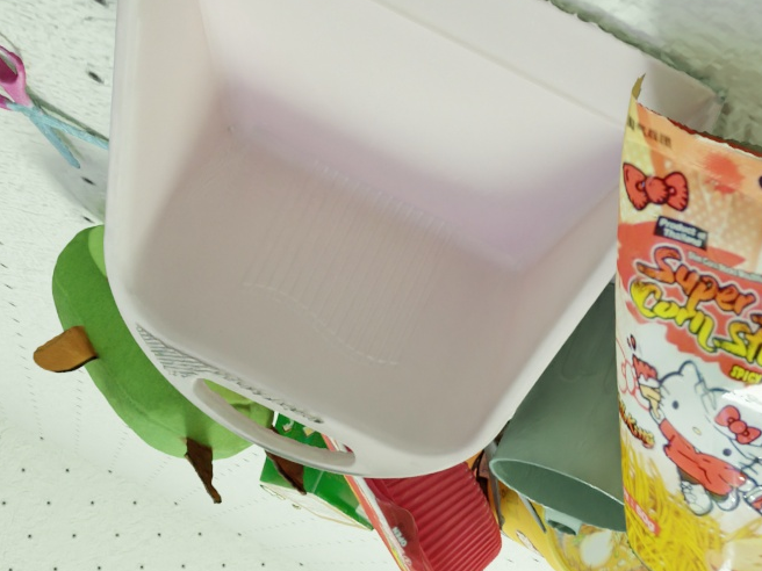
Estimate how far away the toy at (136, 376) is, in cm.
74.2
